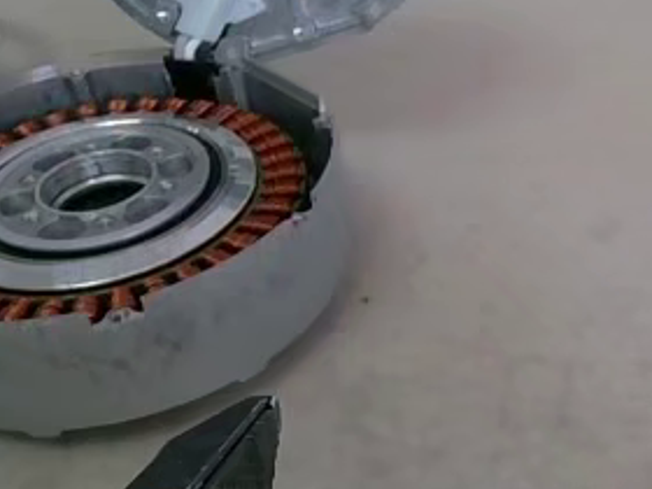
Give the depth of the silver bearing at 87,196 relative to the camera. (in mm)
185

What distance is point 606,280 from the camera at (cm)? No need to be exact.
17

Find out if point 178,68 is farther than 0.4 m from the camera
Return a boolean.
False

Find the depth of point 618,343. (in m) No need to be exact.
0.16

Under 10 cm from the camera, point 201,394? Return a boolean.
False

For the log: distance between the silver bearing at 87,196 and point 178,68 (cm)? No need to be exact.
4

